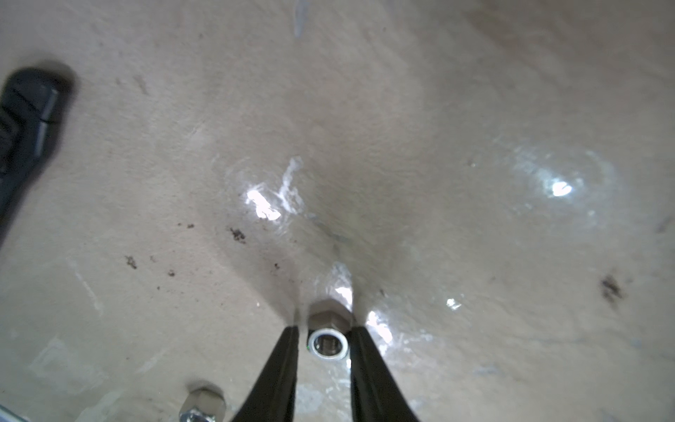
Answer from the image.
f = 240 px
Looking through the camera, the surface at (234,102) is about 0.071 metres away.
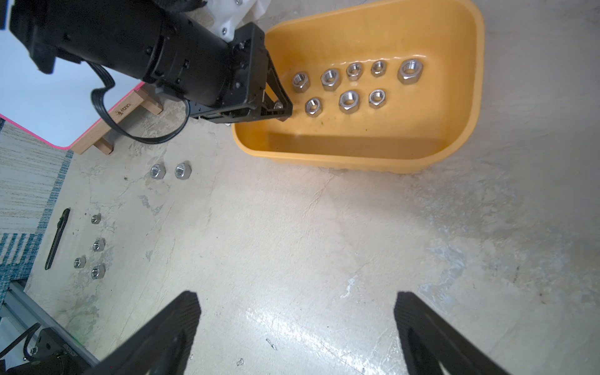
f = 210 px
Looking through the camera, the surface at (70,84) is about 0.364 metres away.
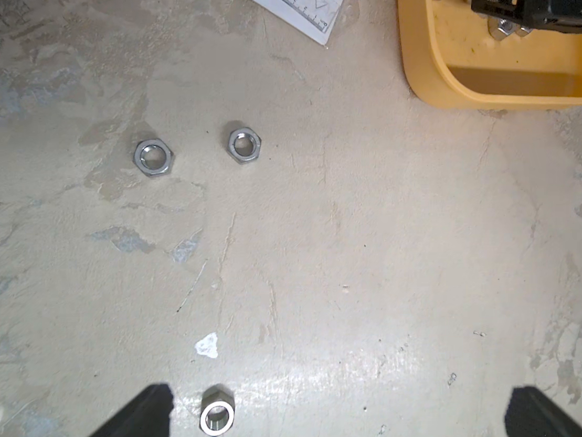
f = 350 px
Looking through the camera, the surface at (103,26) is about 0.265 metres away.
